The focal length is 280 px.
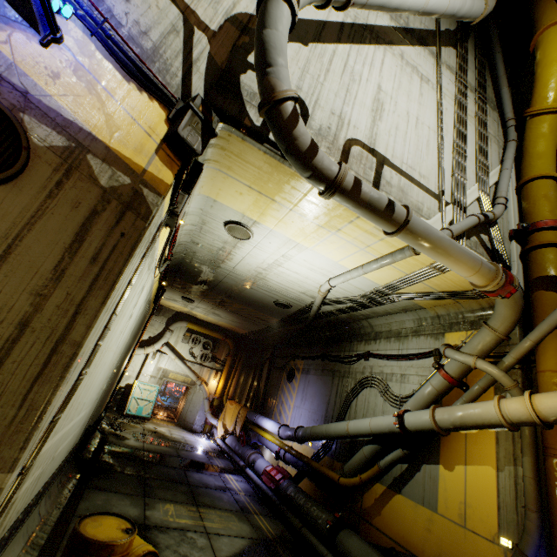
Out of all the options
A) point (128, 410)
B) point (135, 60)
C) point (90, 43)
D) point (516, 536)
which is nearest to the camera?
point (90, 43)

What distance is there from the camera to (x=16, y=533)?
4.23 meters

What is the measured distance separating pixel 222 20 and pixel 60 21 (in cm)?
288

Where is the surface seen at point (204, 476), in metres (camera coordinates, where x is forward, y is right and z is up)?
(10.63, -2.84, -7.56)

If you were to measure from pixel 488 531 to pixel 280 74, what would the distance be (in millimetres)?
9335

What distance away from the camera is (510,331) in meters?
6.39

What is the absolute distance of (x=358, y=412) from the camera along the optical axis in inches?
399

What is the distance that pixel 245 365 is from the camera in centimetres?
2083

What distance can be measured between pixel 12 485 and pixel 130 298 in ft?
9.00

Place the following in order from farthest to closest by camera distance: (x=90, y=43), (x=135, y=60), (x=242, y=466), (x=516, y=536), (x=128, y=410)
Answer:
(x=128, y=410), (x=242, y=466), (x=516, y=536), (x=135, y=60), (x=90, y=43)

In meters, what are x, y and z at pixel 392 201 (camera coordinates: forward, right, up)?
(4.86, 1.98, 1.34)

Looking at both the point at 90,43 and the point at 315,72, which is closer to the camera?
the point at 90,43

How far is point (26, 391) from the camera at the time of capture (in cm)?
266

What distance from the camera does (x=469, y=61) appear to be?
9.45 meters

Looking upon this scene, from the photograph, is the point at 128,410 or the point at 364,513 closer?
the point at 364,513

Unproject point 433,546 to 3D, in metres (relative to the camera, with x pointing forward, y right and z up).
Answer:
(6.43, 3.59, -6.18)

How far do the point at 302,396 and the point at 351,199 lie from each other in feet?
38.0

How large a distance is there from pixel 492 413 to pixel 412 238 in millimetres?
3797

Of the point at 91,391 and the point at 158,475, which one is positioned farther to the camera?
the point at 158,475

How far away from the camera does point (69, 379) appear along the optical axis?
3.12m

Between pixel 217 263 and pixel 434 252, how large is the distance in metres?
7.18

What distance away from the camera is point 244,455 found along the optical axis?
13797mm

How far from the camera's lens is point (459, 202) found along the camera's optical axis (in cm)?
660
